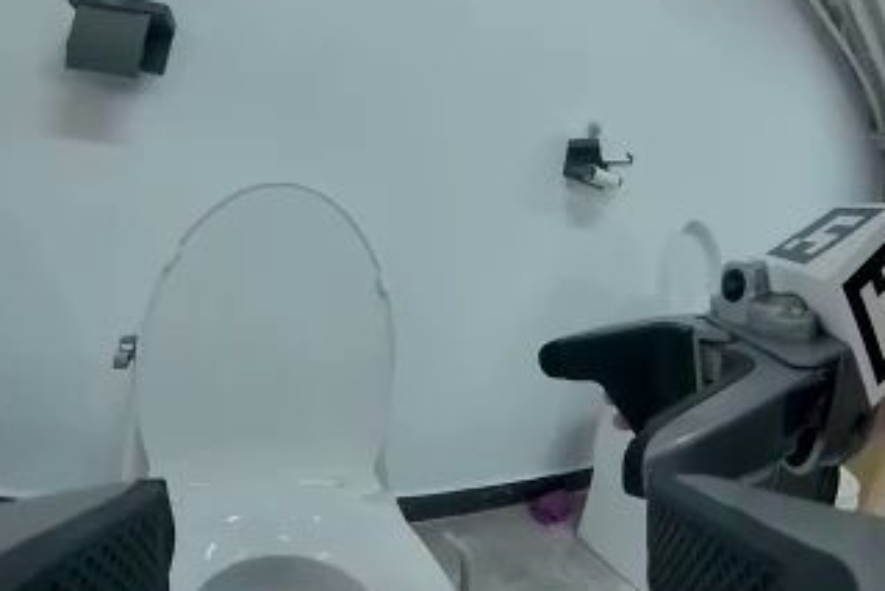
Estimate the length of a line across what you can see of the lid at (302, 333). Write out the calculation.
Actual span ≈ 34.4 cm
Edges: (143, 331), (393, 335)
Apparent span = √((393 − 143)² + (335 − 331)²) = 250 px
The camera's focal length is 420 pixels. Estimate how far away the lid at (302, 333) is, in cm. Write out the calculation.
Depth = focal length × actual span ÷ apparent span = 420 × 34.4 ÷ 250 = 57.8 cm
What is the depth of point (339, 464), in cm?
56.3
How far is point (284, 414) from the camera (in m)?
0.548
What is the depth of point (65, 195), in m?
0.636
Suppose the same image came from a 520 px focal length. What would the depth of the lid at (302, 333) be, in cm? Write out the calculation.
Depth = focal length × actual span ÷ apparent span = 520 × 34.4 ÷ 250 = 71.6 cm
